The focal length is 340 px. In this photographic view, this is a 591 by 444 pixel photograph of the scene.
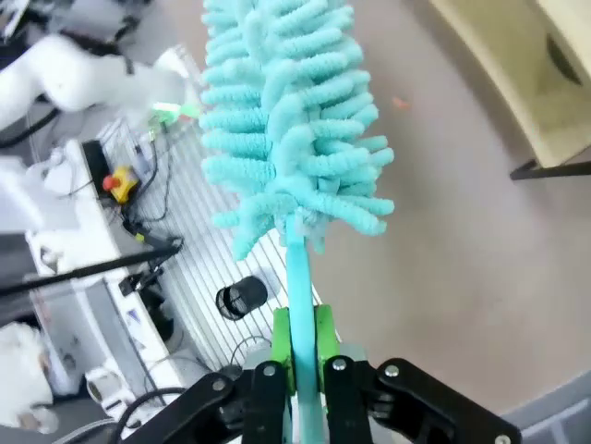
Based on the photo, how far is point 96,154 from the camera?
957mm

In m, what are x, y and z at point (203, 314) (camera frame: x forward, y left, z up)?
(0.867, 0.230, -0.222)

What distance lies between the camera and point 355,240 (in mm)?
561

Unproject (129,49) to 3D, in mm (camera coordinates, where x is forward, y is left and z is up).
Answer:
(1710, 988, 1127)

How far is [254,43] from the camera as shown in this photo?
113mm

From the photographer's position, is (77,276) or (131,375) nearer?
(77,276)

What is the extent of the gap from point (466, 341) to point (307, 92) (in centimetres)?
51.0

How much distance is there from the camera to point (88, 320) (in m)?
0.980

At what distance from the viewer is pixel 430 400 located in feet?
0.265

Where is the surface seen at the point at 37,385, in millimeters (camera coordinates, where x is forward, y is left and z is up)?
(1116, 1156, -701)

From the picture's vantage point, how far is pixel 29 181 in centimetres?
77.8

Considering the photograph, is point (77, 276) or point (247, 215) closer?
point (247, 215)

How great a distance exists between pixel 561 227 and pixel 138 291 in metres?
0.975

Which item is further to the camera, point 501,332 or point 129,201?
point 129,201

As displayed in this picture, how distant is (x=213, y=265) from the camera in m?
0.839

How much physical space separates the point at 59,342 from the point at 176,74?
0.860 m

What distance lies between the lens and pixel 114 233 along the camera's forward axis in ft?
3.056

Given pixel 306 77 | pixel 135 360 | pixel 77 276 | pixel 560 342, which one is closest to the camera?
pixel 306 77

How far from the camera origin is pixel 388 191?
52.2 cm

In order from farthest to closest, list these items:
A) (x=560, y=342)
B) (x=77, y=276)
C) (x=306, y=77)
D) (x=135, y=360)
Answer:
1. (x=135, y=360)
2. (x=77, y=276)
3. (x=560, y=342)
4. (x=306, y=77)

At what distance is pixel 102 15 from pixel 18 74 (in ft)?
4.927

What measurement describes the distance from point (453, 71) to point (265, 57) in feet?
1.479

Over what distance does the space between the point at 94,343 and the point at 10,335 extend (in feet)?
2.433
